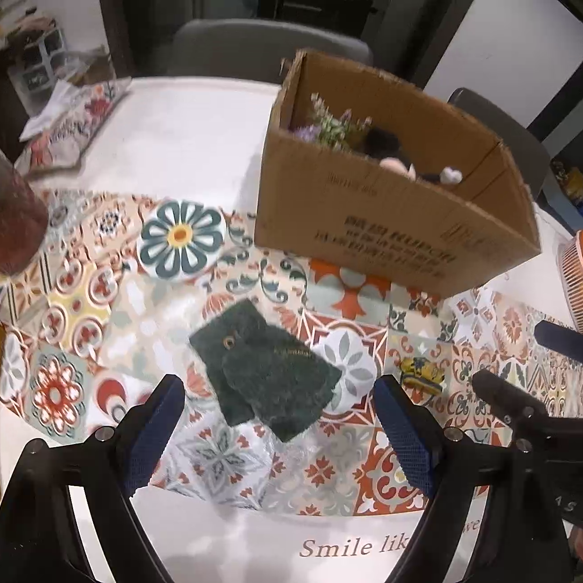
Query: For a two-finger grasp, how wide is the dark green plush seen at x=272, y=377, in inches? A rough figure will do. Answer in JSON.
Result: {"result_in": 3}
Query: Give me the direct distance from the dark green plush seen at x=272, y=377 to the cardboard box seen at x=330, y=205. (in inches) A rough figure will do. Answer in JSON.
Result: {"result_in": 5}
